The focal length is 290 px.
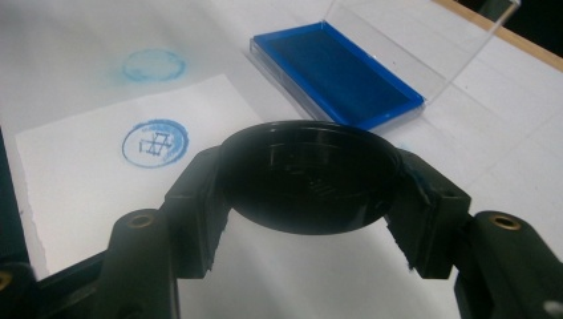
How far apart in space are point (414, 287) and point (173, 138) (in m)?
0.17

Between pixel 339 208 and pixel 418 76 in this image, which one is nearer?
pixel 339 208

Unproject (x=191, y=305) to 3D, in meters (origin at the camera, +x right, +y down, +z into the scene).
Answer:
(-0.042, 0.068, 0.134)

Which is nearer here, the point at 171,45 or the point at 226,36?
the point at 171,45

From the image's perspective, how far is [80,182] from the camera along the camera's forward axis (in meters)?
0.17

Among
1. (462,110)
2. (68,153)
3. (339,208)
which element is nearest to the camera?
(339,208)

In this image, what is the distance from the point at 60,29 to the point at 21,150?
138 mm

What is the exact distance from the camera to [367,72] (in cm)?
24.6

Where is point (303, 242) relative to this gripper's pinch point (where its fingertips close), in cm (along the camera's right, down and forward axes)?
(0.4, 4.0, 4.8)

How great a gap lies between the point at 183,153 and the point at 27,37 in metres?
0.18

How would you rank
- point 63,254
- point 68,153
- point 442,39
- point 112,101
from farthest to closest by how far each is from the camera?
point 442,39
point 112,101
point 68,153
point 63,254

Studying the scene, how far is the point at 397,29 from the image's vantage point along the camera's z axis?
33.5cm

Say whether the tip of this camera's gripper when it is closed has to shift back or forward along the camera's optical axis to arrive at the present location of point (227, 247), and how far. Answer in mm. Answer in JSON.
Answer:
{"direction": "forward", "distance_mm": 41}

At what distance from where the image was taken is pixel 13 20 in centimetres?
25.0

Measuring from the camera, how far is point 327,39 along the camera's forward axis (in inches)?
10.70

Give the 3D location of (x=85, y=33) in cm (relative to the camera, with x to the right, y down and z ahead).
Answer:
(-17.2, -11.1, 25.3)

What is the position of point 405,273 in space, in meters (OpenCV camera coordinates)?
(0.068, 0.062, 0.157)

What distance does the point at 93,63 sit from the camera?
0.23 meters

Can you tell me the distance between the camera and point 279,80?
24.2 centimetres

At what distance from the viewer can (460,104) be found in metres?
0.26

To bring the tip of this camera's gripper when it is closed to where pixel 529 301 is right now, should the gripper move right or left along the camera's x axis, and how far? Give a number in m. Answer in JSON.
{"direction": "right", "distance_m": 0.032}

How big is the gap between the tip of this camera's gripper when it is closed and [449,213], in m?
0.06

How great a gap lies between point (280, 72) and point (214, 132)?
78 millimetres

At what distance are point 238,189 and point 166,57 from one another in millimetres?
211

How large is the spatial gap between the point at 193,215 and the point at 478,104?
293 mm

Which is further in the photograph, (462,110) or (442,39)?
(442,39)

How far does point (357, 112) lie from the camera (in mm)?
213
